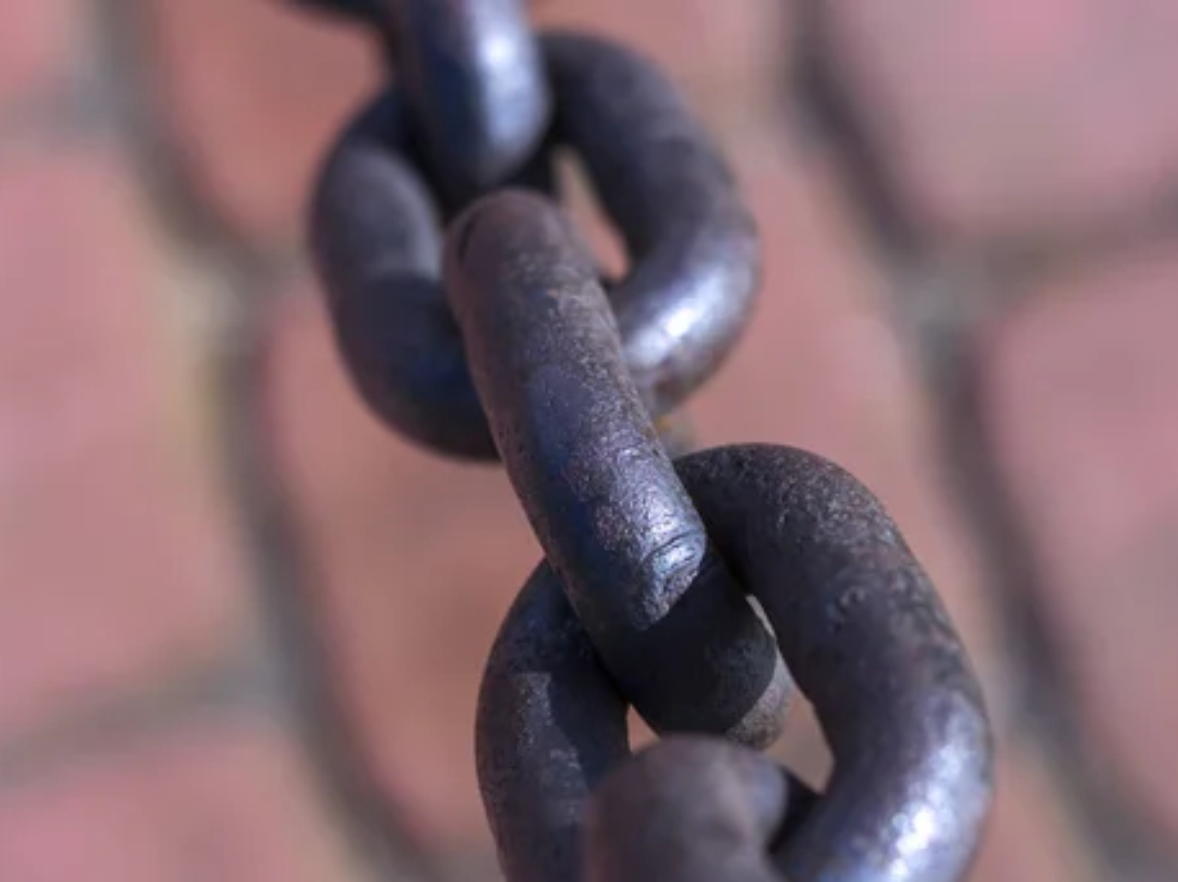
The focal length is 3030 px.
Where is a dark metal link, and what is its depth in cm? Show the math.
Location: (857, 705)
Endpoints: (502, 855), (955, 644)
Size in pixels = sqrt((955 - 502)**2 + (855 - 644)**2) = 500 px
True size ~ 3.8 cm
Depth = focal length * true size / size in pixels = 3030 * 3.8 / 500 = 23.0 cm
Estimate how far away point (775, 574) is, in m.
0.24
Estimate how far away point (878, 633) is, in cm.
23.0
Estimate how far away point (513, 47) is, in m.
0.29
